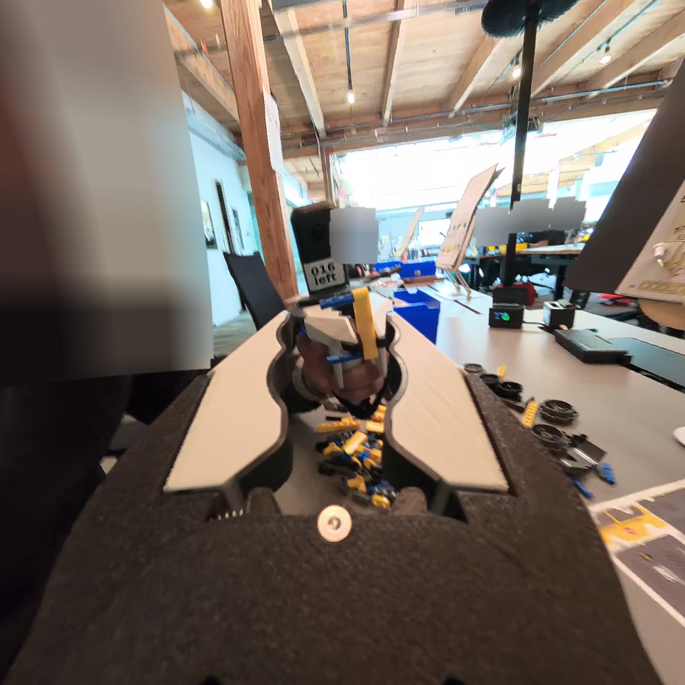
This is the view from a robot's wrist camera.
1. 10 in: is the beam near (x=364, y=324) farther than that from the camera? Return a boolean.
False
2. Between the loose bricks near (x=355, y=448) and the spot at (x=238, y=381), what's closest to the camera?
The spot at (x=238, y=381)
3. How far from the camera would you say the spot at (x=594, y=68) is?
177.5 in
